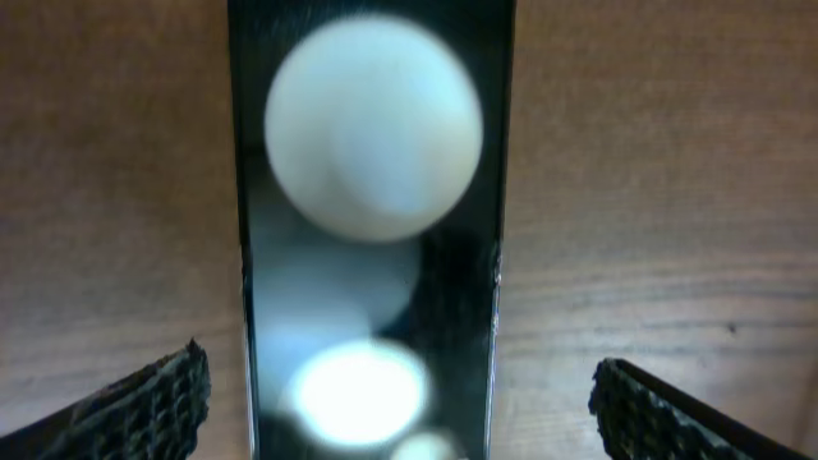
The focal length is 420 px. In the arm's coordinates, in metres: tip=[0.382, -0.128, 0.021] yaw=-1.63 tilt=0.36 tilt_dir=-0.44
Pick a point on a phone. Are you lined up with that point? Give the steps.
Phone: at (418, 281)
Spot straight below the gripper: (393, 331)
Gap right in the picture ≈ 0.007 m
Gap up in the picture ≈ 0.015 m
Picture right, in the arm's axes = (cos(yaw), sin(yaw)) = (cos(-1.63), sin(-1.63)) = (-0.059, -0.998)
Picture up, in the arm's axes = (-sin(yaw), cos(yaw)) = (0.998, -0.059)
Move = gap right * picture right + gap up * picture up = 0.007 * (-0.059, -0.998) + 0.015 * (0.998, -0.059) = (0.015, -0.008) m
New position = tip + move = (0.382, -0.128) + (0.015, -0.008) = (0.397, -0.136) m
Distance to move = sqrt(0.015^2 + (-0.008)^2) = 0.017 m
Lined up (within 0.02 m)? 0.017 < 0.02, so yes
